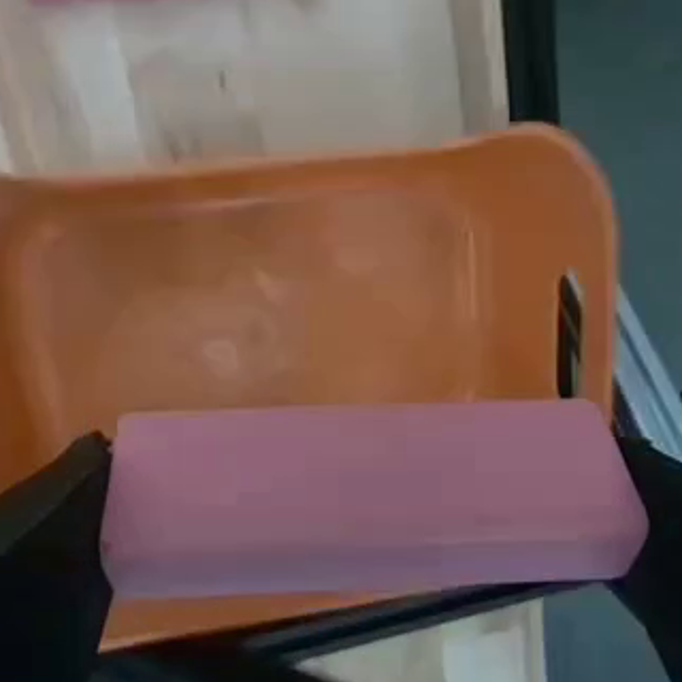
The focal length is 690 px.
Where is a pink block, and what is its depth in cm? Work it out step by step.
Location: (359, 493)
Endpoints: (371, 407), (376, 594)
Size in the image = sqrt((376 - 371)^2 + (594 - 407)^2) = 187 px
True size: about 2.7 cm
Depth = focal length * true size / size in the image = 690 * 2.7 / 187 = 10.0 cm
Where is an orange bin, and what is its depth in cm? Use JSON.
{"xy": [263, 301], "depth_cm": 26.8}
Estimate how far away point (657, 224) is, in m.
1.180
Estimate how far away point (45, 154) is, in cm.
24.4
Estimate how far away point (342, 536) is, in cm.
9.2
